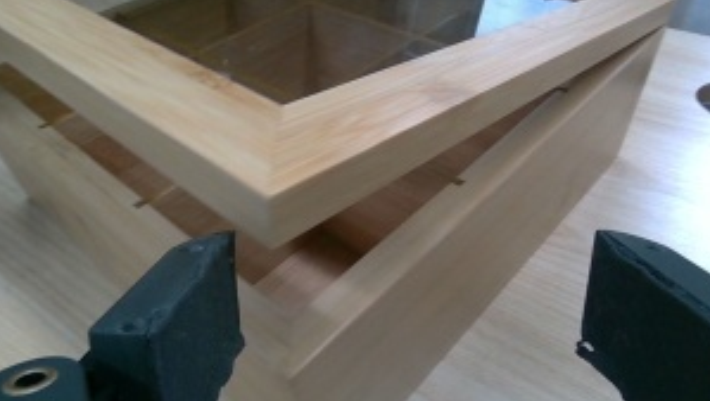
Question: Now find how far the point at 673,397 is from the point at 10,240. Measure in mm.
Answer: 290 millimetres.

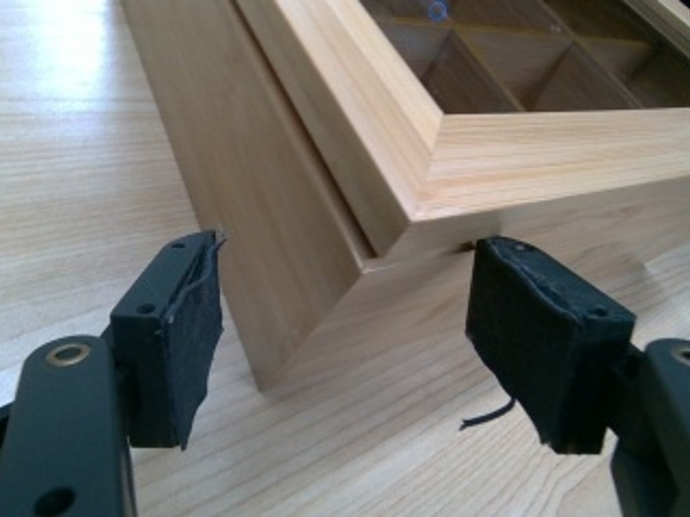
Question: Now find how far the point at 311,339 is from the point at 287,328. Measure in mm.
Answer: 9 millimetres.

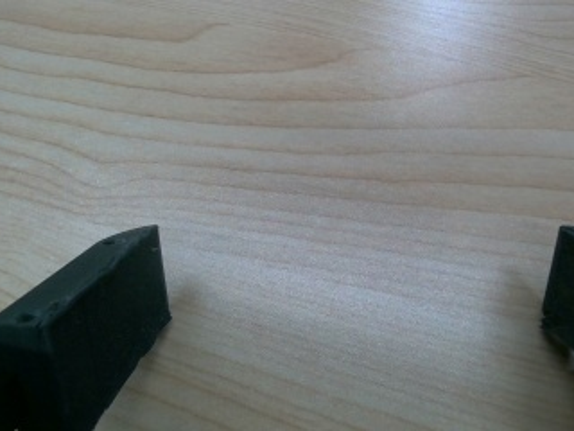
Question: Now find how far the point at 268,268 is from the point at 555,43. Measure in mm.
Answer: 129 millimetres.

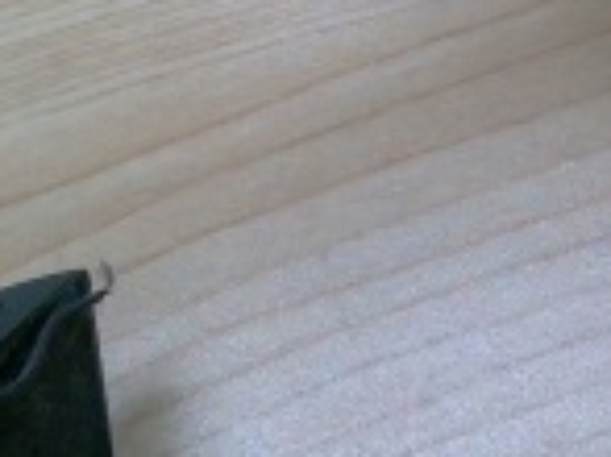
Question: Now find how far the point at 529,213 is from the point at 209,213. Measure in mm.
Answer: 40 millimetres.

